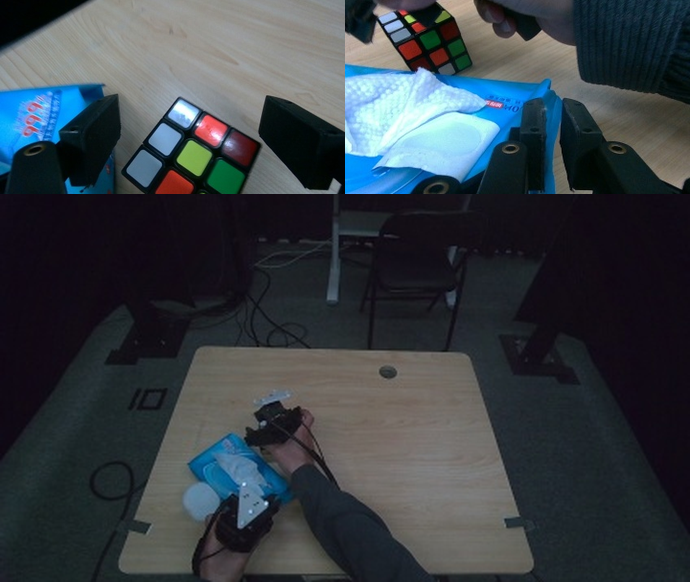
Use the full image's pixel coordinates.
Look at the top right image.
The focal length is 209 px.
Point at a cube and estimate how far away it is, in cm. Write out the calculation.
Pixel: (426, 39)
Edges: (399, 52), (457, 28)
Size in pixels = √((457 - 399)² + (52 - 28)²) = 63 px
Physical size ≈ 5.2 cm
Distance = focal length · physical size / size in pixels = 209 · 5.2 / 63 = 17.3 cm
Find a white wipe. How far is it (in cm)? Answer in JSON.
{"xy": [387, 105], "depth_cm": 14.4}
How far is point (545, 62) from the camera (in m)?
0.223
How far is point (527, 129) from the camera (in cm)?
7.9
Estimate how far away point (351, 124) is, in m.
0.137
